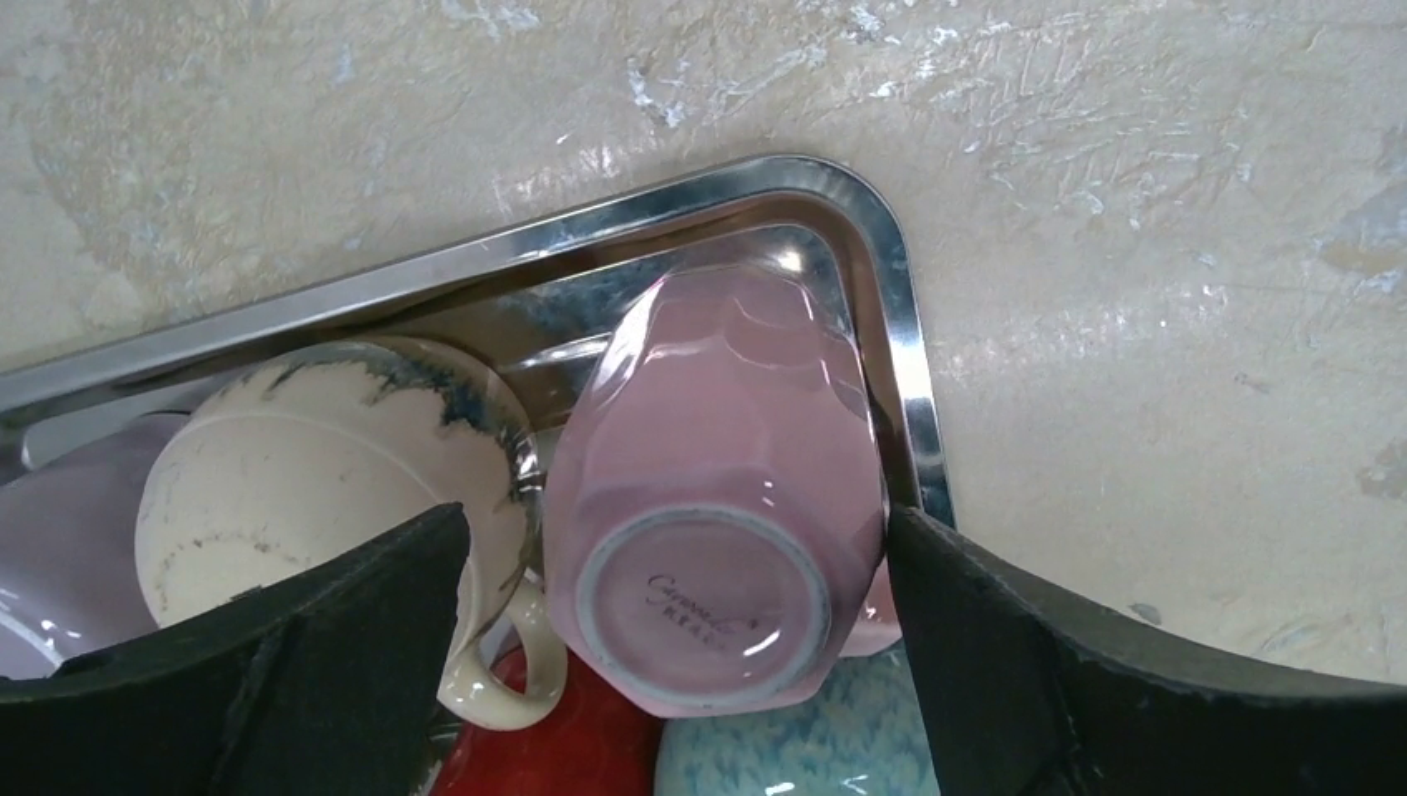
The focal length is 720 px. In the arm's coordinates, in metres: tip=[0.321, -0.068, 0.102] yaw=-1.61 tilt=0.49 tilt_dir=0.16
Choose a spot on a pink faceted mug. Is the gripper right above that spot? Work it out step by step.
Pink faceted mug: pixel (715, 493)
Where the gripper would land: (676, 521)
Offset right in the image ≈ 0.010 m
Offset up in the image ≈ 0.017 m
Image right, in the arm's axes = (cos(yaw), sin(yaw)) = (cos(-1.61), sin(-1.61)) = (-0.039, -0.999)
Image up, in the arm's axes = (-sin(yaw), cos(yaw)) = (0.999, -0.039)
Move = offset right × image right + offset up × image up = 0.010 × (-0.039, -0.999) + 0.017 × (0.999, -0.039) = (0.017, -0.011) m
New position = tip + move = (0.321, -0.068) + (0.017, -0.011) = (0.338, -0.079) m
Length of the move = √(0.017² + (-0.011)²) = 0.02025 m
Lined up (within 0.02 m)? 0.02025 ≥ 0.02, so no
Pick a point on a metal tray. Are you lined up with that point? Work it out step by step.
Metal tray: pixel (520, 294)
Where the gripper would land: (676, 521)
Offset right in the image ≈ -0.063 m
Offset up in the image ≈ 0.027 m
Image right, in the arm's axes = (cos(yaw), sin(yaw)) = (cos(-1.61), sin(-1.61)) = (-0.039, -0.999)
Image up, in the arm's axes = (-sin(yaw), cos(yaw)) = (0.999, -0.039)
Move = offset right × image right + offset up × image up = -0.063 × (-0.039, -0.999) + 0.027 × (0.999, -0.039) = (0.029, 0.062) m
New position = tip + move = (0.321, -0.068) + (0.029, 0.062) = (0.350, -0.006) m
Length of the move = √(0.029² + 0.062²) = 0.068 m
Lined up (within 0.02 m)? 0.068 ≥ 0.02, so no
